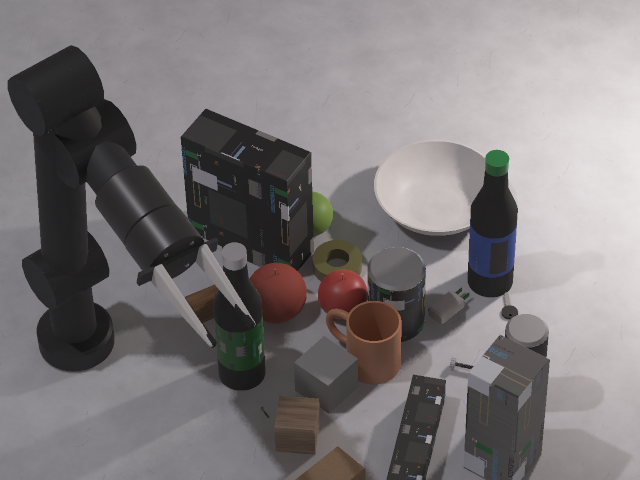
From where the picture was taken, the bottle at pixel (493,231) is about 2.93 m away.
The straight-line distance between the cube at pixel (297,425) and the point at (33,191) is 0.58 m.
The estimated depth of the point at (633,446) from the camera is 2.86 m.
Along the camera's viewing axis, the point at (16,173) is 3.19 m out.
